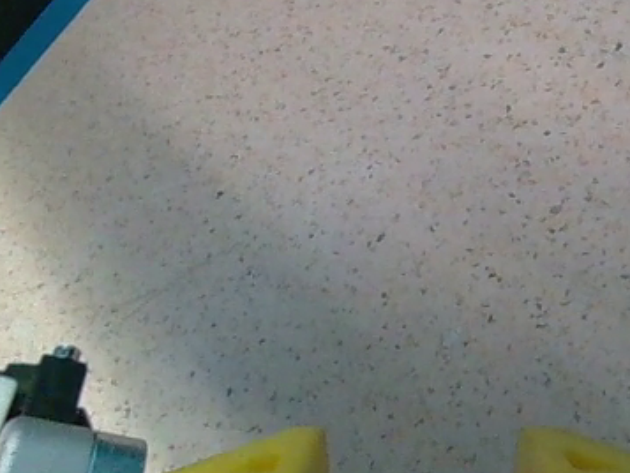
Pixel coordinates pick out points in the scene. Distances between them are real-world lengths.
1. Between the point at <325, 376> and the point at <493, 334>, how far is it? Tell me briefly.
About 8.2 centimeters.
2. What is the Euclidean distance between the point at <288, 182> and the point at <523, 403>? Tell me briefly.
Straight line: 17.8 centimeters.
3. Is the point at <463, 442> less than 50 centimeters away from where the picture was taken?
yes
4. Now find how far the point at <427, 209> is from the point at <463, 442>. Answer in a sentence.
It comes to 10.8 centimeters.
